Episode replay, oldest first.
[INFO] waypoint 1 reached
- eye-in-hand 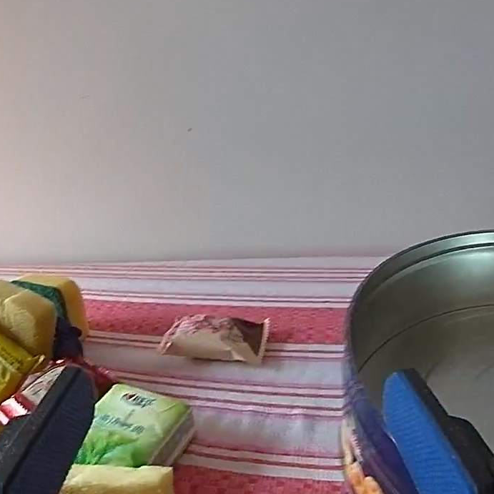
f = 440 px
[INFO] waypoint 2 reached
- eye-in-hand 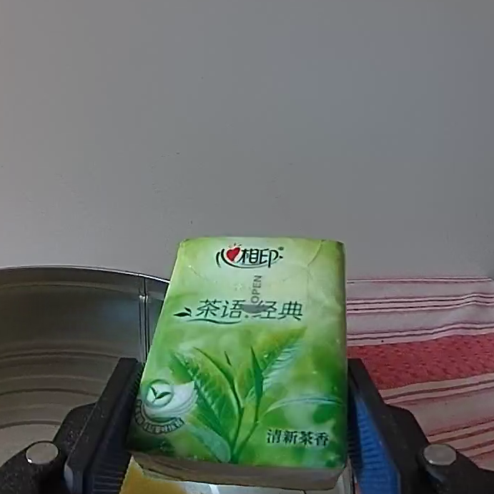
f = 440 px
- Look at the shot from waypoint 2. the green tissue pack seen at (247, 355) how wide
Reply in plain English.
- The green tissue pack seen at (247, 355) has a width of 0.050 m.
